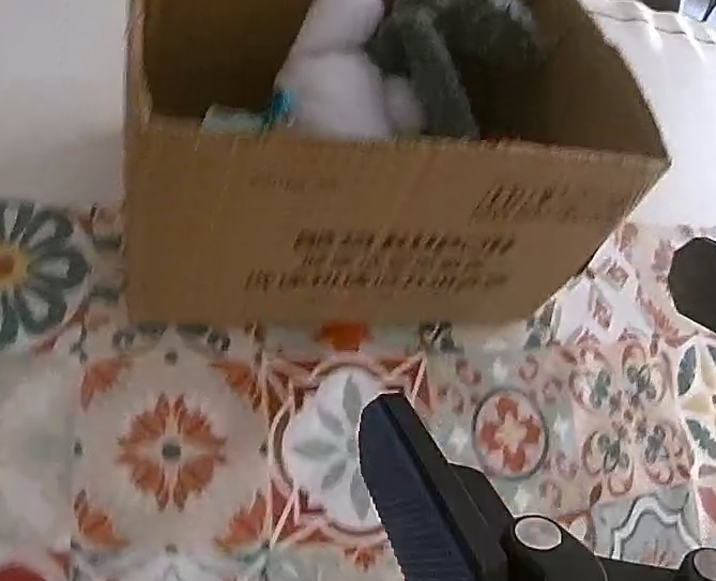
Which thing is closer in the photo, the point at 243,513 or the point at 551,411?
the point at 243,513

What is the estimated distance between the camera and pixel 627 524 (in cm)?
35.6

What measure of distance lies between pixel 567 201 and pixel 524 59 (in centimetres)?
10.4

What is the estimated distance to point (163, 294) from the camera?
290 mm

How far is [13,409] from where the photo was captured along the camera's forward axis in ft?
0.931

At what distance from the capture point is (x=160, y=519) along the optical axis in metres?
0.284

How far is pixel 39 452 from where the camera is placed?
11.00 inches

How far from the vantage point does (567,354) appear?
39.7cm

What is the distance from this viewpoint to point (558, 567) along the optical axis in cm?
8.1

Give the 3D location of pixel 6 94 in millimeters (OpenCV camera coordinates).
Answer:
(-223, -127, 367)

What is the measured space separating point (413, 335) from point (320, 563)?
0.135 meters

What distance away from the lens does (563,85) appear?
0.341 meters

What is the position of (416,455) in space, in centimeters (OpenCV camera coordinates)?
(1.0, 2.6, 10.4)

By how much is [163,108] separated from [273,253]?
16.0 centimetres

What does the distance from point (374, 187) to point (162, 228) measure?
8.1 centimetres

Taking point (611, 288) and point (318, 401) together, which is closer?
point (318, 401)

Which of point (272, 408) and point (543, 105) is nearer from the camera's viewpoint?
point (272, 408)
